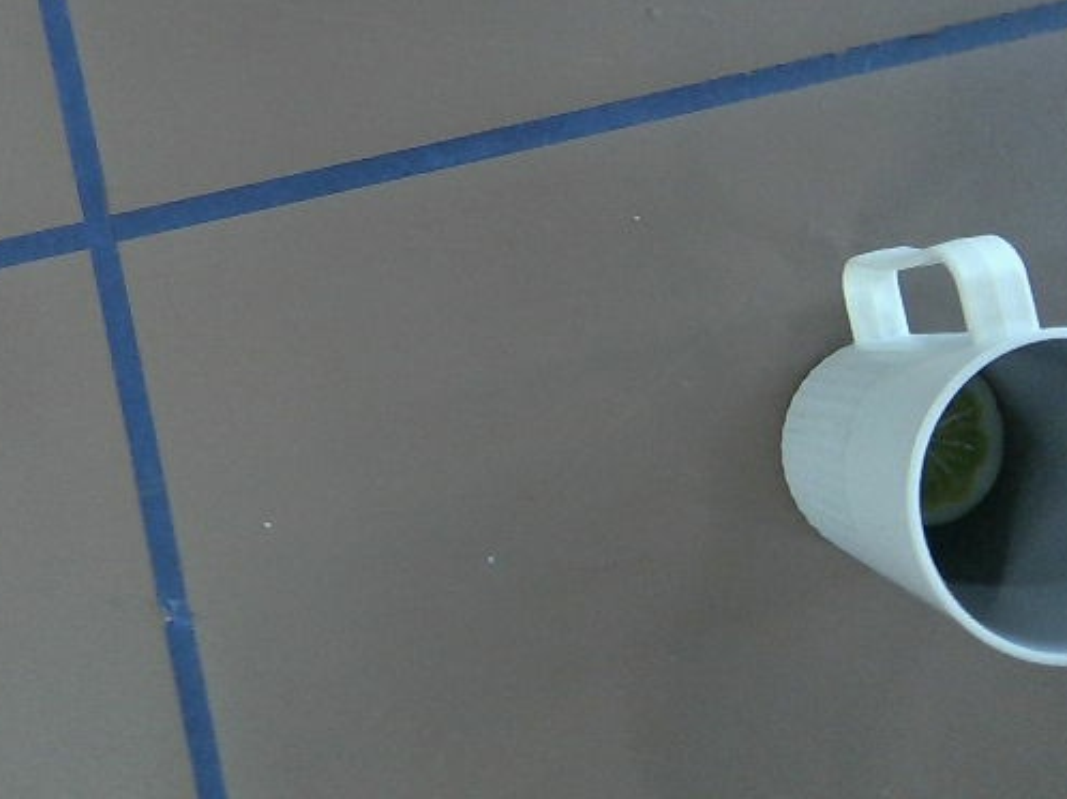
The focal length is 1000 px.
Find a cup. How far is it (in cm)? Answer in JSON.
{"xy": [864, 429], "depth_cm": 28.9}
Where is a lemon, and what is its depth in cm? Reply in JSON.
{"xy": [963, 457], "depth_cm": 33.5}
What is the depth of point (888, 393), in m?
0.286
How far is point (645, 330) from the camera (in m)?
0.351
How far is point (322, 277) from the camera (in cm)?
35.2
